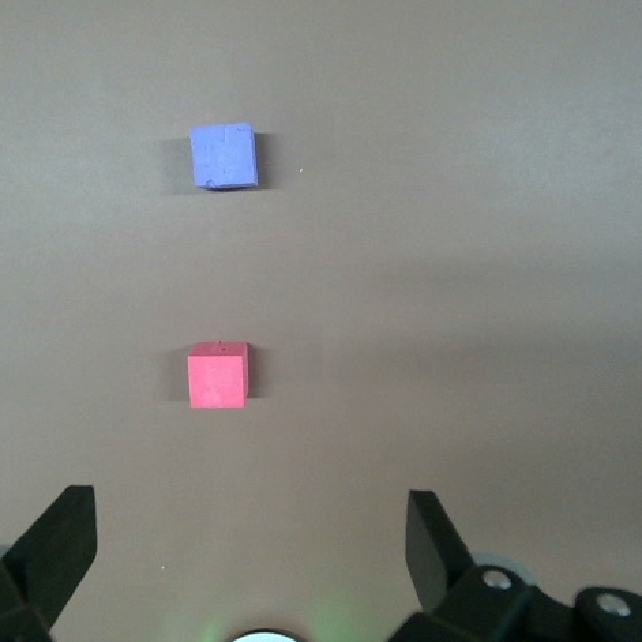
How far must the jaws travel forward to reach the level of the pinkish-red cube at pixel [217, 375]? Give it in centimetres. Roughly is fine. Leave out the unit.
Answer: 41
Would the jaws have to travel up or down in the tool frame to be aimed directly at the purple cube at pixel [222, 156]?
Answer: up
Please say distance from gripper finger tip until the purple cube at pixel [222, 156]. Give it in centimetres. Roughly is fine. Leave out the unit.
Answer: 43
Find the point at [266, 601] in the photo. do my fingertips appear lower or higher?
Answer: higher
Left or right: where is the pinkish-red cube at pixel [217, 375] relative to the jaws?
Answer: left
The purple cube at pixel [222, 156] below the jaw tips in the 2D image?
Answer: no
